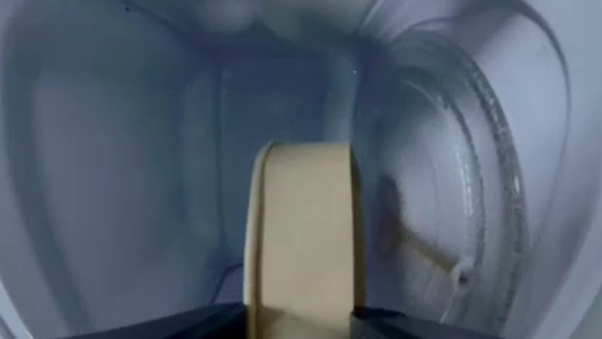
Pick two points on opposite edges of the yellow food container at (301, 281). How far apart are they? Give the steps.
Real size ≈ 5.2 cm
Edges: (245, 284), (363, 284)
Size in pixels = 363 − 245 = 118 px
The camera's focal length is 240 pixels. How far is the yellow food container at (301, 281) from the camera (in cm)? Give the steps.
Depth = focal length × real size / size in pixels = 240 × 5.2 / 118 = 10.6 cm
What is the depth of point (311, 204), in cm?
10.5
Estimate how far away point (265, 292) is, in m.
0.10
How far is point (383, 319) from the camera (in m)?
0.08
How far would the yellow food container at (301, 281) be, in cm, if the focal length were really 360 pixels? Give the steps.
Depth = focal length × real size / size in pixels = 360 × 5.2 / 118 = 15.9 cm
